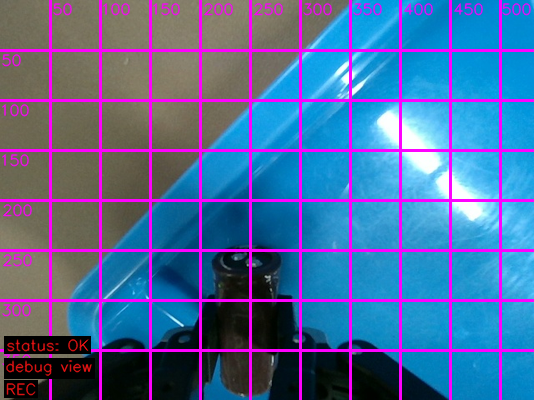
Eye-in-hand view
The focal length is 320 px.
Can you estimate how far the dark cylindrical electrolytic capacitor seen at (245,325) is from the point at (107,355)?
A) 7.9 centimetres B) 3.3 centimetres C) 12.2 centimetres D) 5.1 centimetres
D)
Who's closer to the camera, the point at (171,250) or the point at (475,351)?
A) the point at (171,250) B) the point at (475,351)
A)
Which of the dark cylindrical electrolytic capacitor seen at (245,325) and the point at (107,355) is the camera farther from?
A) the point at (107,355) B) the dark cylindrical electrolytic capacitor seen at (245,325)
B)
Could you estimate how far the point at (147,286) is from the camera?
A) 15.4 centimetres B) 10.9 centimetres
A)
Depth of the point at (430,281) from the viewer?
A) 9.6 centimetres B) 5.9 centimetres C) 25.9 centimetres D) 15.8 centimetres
D)
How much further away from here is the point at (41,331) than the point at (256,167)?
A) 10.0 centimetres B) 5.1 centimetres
B)
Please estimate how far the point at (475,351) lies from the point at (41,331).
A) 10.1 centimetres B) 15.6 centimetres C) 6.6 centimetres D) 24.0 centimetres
D)
